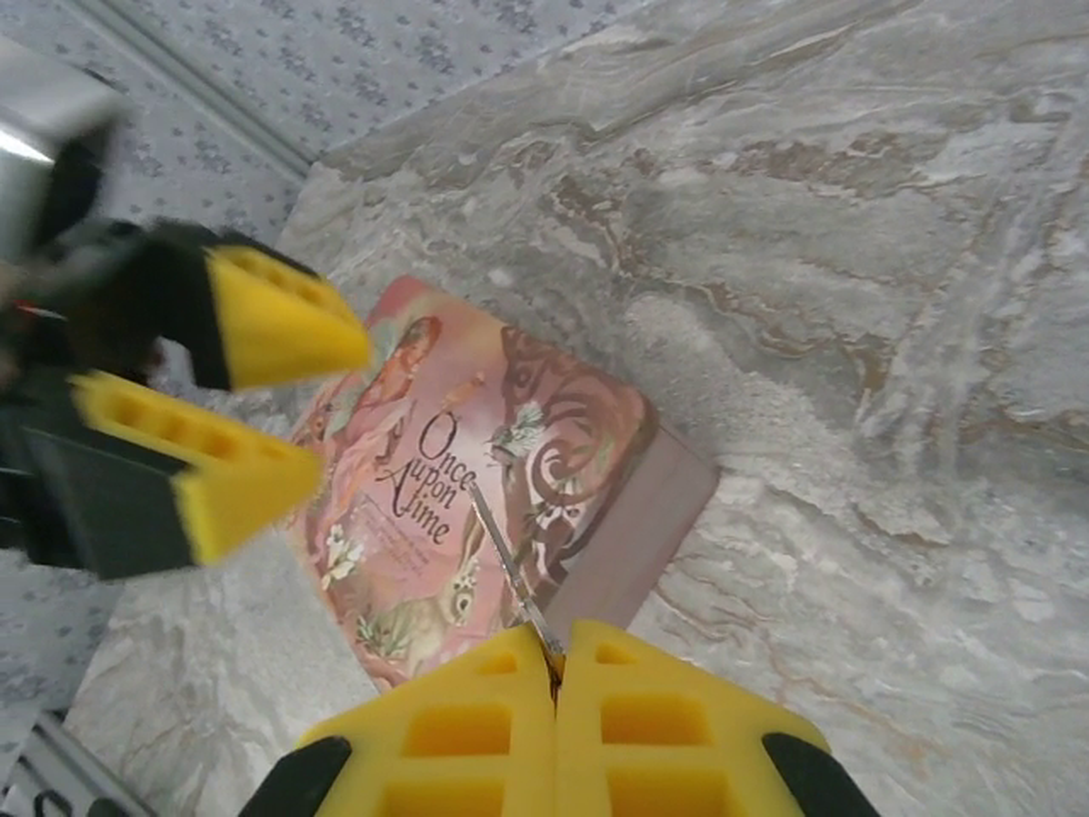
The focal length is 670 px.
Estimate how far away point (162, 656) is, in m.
0.595
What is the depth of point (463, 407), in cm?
35.0
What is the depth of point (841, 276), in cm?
34.4
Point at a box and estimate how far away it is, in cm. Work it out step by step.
Location: (513, 462)
Edge pixels: (364, 670), (574, 355)
Apparent size = sqrt((574 - 364)^2 + (670 - 355)^2) = 379 px
Physical size ≈ 17.9 cm
Depth = focal length * physical size / apparent size = 670 * 17.9 / 379 = 31.6 cm
